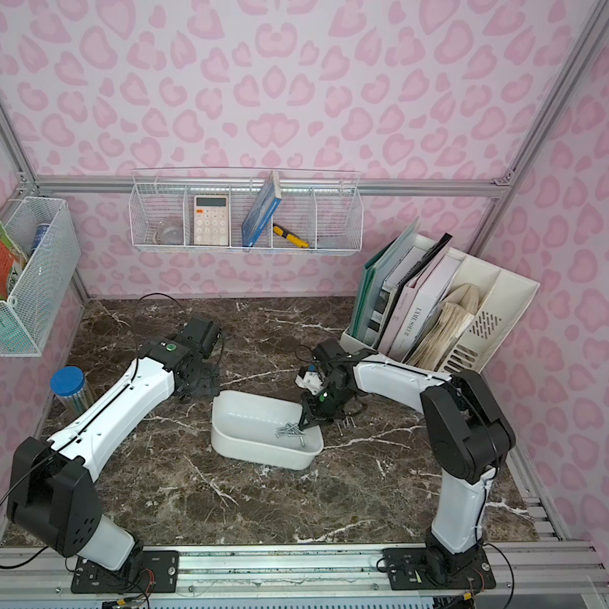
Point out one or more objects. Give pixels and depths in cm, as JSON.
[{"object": "white mesh side basket", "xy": [18, 325], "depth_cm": 74.7}, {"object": "white pink calculator", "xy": [211, 211], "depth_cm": 96.4}, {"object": "beige paper bundle", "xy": [463, 304], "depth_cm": 99.3}, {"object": "blue book", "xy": [266, 205], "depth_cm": 89.0}, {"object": "green folder", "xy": [371, 271], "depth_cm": 84.8}, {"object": "blue lid clear jar", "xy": [67, 382], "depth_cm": 79.7}]
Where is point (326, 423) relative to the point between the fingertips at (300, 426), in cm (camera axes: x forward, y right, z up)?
-6.5, 5.0, 2.5
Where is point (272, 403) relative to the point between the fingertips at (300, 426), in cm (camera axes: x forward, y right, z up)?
-0.8, -6.7, 5.7
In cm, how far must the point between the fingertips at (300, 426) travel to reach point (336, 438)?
9.2
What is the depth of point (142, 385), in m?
0.53
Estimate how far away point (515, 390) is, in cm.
99.9
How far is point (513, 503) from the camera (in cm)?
82.9
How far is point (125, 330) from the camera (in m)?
1.16
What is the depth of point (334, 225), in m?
1.05
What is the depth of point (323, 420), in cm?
84.9
